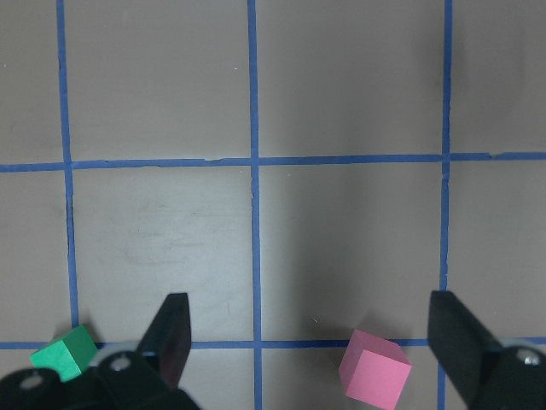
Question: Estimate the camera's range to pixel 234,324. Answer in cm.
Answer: approx. 52.1 cm

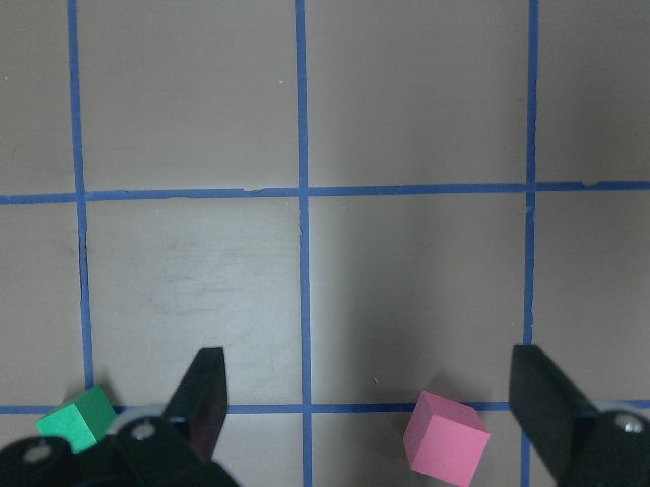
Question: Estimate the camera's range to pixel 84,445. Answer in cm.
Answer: approx. 47.4 cm

